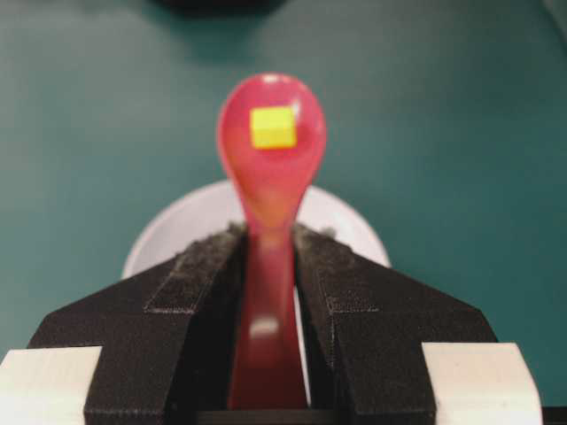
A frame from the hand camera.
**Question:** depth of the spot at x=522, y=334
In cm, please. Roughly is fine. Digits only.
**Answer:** 39

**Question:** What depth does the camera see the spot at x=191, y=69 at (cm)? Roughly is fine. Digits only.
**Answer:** 56

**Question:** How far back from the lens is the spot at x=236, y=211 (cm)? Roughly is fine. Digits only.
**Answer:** 39

